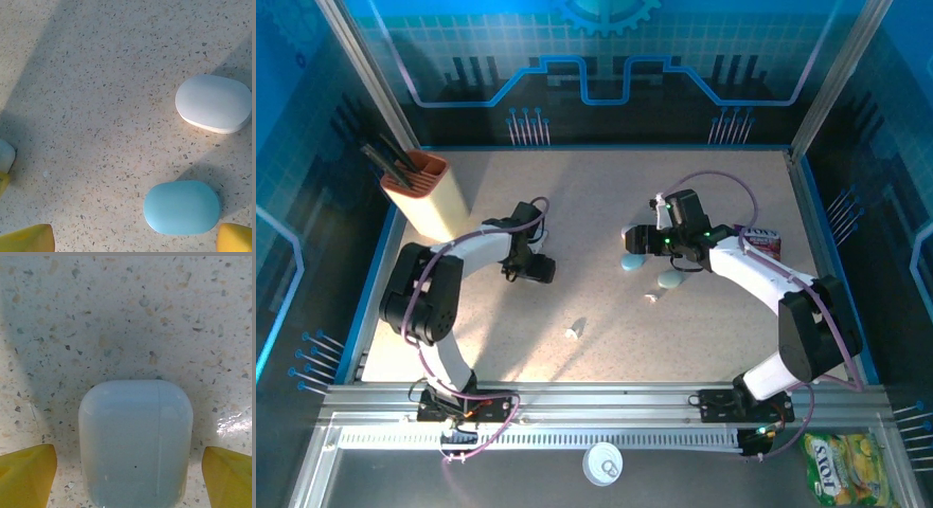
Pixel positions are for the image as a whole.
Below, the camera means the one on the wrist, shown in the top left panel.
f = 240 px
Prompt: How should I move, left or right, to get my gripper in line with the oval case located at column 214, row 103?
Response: Right.

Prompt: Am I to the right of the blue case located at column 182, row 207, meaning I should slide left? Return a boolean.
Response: False

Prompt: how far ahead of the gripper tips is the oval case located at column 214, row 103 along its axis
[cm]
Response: Roughly 10.7 centimeters.

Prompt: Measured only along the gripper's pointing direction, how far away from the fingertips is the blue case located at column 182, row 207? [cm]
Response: Roughly 7.1 centimeters.

